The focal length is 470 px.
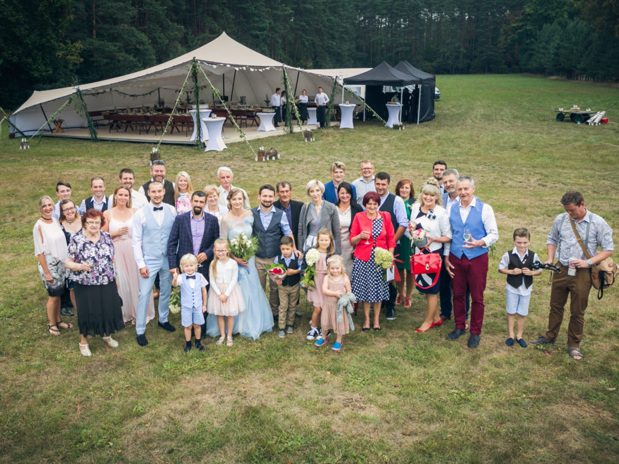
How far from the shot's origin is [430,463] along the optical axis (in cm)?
335

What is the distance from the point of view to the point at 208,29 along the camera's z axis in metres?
41.5

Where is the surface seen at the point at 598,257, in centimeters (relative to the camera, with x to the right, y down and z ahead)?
(262, 23, 423)

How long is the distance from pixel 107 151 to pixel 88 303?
12.6 metres

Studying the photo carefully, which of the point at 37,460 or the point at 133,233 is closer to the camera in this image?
the point at 37,460

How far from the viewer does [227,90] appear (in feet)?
81.9

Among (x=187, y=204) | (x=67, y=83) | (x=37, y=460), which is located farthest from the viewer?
(x=67, y=83)

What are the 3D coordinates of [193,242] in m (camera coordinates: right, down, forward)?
(-1.20, 0.11, 4.87)

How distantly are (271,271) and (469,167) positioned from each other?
10.1m

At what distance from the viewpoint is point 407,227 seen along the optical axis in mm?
5335

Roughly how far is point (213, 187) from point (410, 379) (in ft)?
9.42

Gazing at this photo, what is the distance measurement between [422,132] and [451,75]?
51.5 m

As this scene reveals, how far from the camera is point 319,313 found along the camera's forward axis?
521 centimetres

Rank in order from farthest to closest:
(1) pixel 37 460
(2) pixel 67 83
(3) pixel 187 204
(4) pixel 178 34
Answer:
(4) pixel 178 34 > (2) pixel 67 83 > (3) pixel 187 204 > (1) pixel 37 460

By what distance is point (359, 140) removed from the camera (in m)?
17.7

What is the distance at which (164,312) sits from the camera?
533 centimetres

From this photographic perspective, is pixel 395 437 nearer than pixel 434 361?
Yes

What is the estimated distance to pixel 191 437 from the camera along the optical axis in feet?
11.9

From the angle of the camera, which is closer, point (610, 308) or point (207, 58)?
point (610, 308)

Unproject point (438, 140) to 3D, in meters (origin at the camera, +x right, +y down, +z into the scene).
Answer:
(4.96, -3.52, 17.93)

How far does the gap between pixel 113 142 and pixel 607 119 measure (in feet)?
69.5

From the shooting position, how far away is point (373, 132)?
64.9 ft

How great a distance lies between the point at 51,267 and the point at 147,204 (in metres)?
1.27
